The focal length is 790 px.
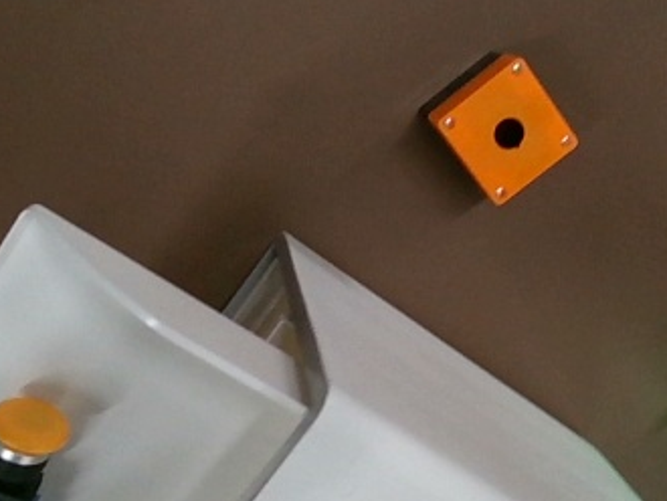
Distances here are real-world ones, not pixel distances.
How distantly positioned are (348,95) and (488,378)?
0.851 ft

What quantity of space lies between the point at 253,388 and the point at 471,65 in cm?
34.2

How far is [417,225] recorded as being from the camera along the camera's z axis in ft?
2.05

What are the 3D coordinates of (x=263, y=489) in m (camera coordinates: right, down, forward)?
(-0.031, 0.107, 0.348)

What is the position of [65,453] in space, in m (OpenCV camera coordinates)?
(-0.140, 0.106, 0.407)

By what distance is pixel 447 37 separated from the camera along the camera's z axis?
22.85 inches

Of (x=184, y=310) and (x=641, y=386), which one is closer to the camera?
(x=184, y=310)

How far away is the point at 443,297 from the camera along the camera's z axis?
649 mm

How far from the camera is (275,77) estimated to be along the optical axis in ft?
1.89

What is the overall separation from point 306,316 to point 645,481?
0.47 metres

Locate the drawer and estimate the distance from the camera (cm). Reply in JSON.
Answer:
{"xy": [154, 358], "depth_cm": 39.6}

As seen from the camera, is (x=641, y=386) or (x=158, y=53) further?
(x=641, y=386)

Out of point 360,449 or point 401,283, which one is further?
point 401,283

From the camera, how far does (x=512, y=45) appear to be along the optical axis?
587mm

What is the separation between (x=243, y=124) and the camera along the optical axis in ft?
1.92

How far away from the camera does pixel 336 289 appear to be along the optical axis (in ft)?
1.81

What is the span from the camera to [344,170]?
0.60 meters

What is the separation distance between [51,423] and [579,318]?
452 mm
